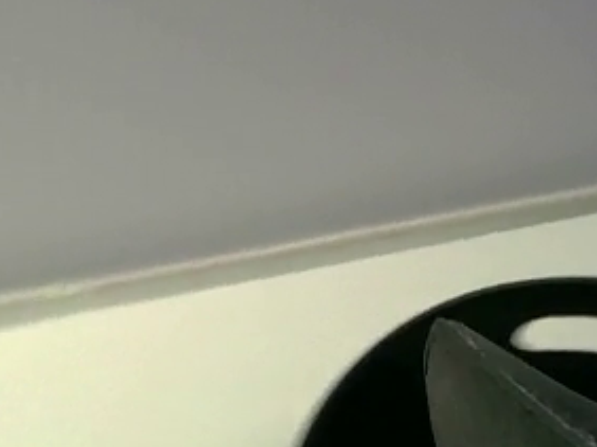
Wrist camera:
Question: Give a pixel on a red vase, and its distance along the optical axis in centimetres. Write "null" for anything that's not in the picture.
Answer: null

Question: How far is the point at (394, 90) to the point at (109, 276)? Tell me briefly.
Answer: My estimate is 27.2 cm.

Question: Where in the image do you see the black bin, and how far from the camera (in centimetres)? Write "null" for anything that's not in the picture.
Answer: (566, 327), 31.9 cm

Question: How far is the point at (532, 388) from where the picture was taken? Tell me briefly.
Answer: It's 11.3 cm away.

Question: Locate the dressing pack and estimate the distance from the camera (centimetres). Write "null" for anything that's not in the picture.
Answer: null

